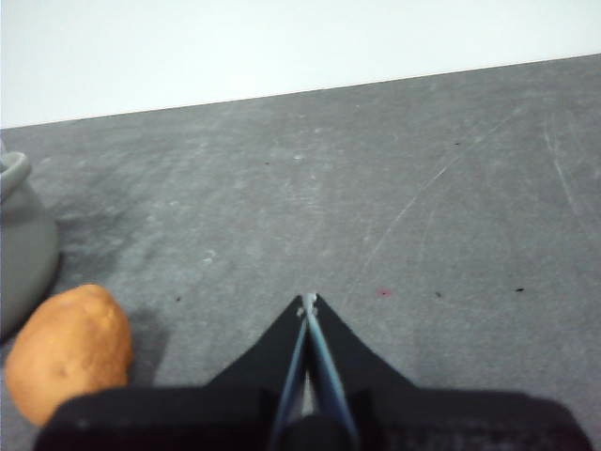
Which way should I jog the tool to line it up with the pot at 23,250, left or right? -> left
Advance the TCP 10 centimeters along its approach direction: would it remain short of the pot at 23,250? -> Yes.
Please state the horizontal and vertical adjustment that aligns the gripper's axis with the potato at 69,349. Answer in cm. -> left: 13.1 and down: 7.6
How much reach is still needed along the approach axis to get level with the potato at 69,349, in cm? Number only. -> 7.7
